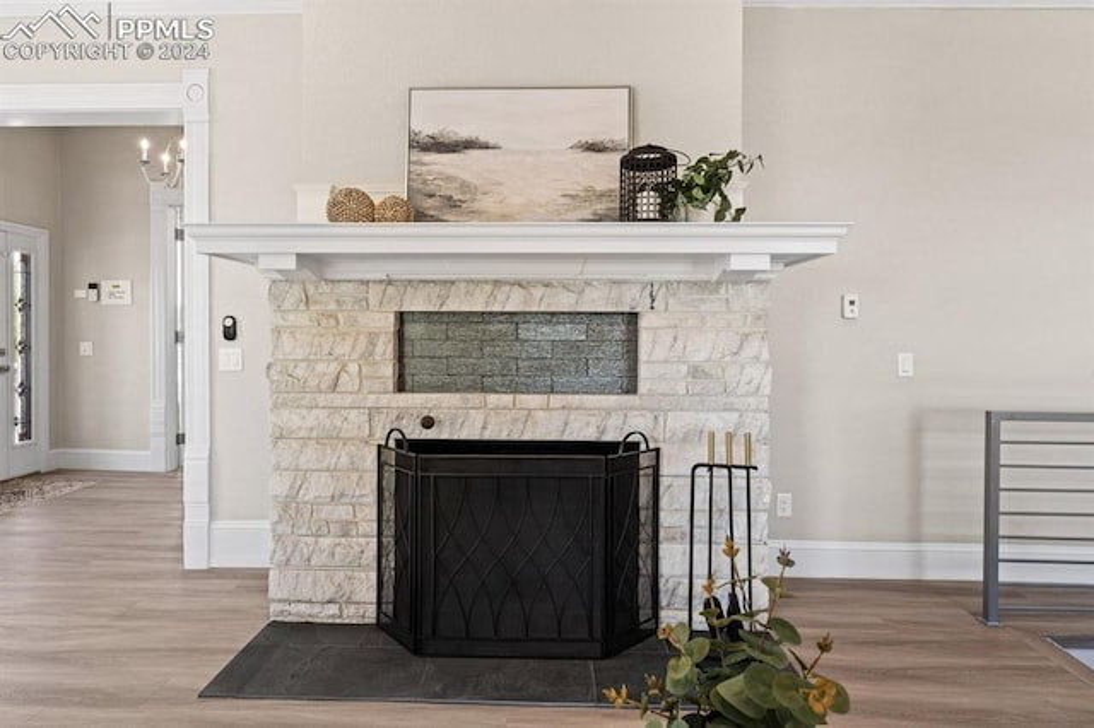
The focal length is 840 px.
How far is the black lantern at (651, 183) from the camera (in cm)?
324.2
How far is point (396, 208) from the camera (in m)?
3.311
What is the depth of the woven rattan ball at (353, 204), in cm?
325.8
